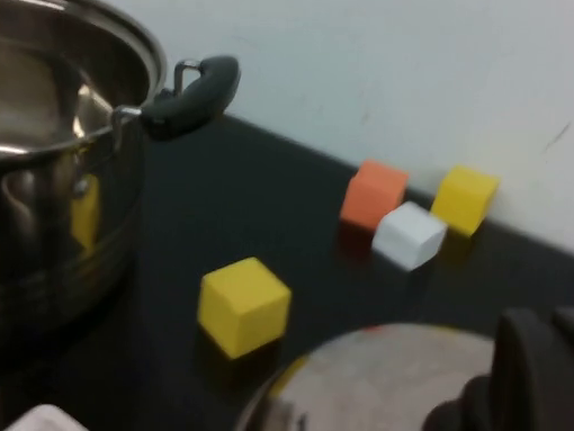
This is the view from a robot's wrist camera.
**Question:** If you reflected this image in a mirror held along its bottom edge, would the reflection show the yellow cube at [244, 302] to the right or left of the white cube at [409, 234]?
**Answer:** Left.

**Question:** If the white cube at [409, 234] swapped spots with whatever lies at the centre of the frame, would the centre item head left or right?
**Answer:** Right.

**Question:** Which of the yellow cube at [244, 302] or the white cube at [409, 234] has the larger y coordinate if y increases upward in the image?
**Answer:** The white cube.

